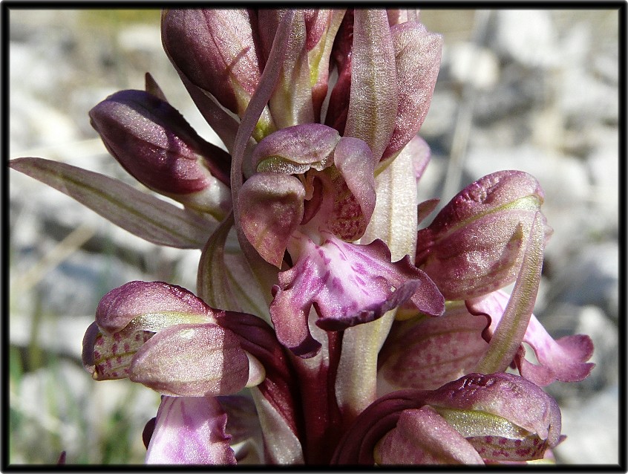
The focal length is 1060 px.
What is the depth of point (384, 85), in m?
0.11
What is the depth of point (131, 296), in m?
0.11
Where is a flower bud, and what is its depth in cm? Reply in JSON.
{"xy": [165, 342], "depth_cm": 10.6}
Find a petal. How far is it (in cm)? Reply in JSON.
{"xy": [344, 287], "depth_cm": 10.3}
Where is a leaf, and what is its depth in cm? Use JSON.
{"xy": [122, 203], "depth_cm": 12.1}
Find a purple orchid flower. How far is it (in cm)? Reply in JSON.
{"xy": [318, 254], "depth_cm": 10.7}
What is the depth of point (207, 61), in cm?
11.2
